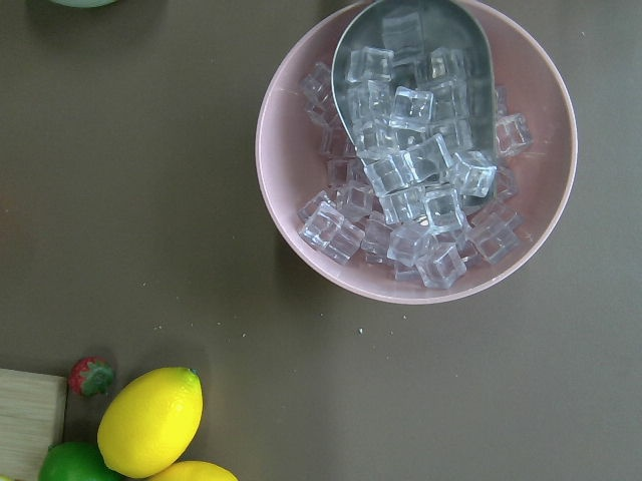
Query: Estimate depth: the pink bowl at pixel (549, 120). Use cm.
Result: It's 30.3 centimetres away.
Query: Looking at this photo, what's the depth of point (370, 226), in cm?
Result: Looks like 32.9 centimetres.
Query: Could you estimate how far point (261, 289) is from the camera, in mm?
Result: That's 393 millimetres.
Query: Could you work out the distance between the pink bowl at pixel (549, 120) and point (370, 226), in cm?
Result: Approximately 13.6 centimetres.
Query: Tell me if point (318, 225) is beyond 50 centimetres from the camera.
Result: No
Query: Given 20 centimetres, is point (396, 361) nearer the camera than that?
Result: No
